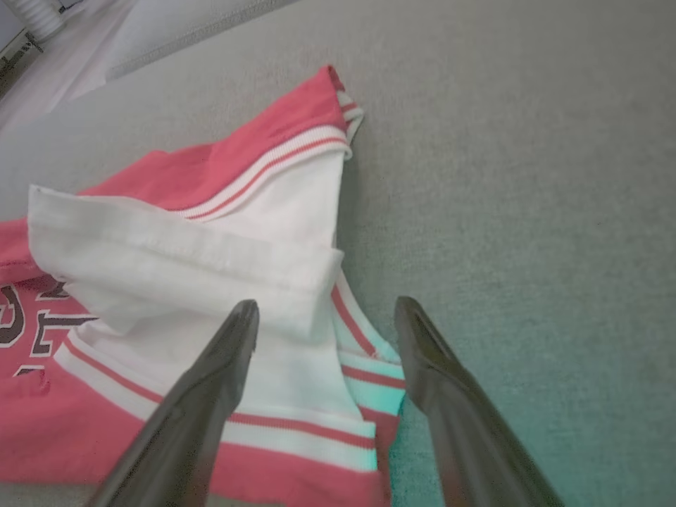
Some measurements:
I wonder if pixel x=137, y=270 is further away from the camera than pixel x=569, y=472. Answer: yes
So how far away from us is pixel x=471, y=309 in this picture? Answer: 13.2 centimetres
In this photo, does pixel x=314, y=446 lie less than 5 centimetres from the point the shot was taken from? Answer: no
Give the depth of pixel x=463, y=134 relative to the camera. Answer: 17.3 centimetres
